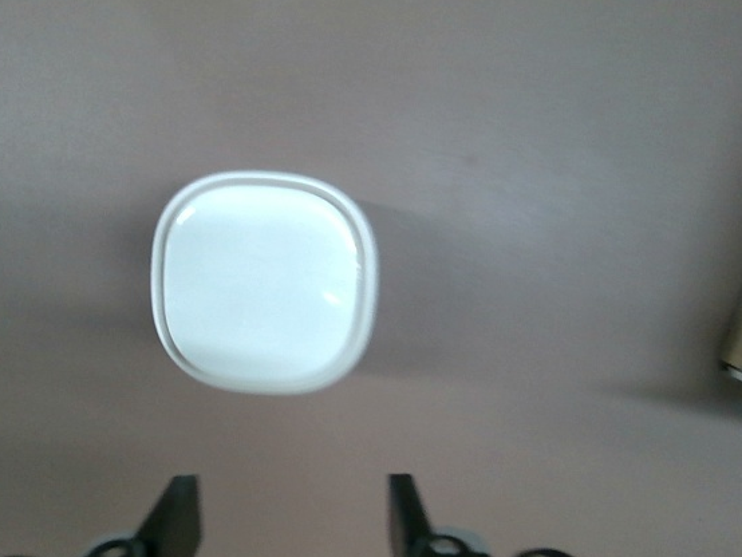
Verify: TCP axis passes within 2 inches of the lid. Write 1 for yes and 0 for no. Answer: 0
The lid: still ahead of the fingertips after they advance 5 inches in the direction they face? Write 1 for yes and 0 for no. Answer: 1
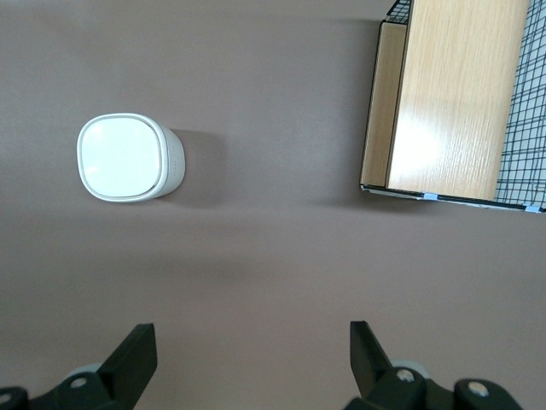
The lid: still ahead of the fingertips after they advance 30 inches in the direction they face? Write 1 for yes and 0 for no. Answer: 0
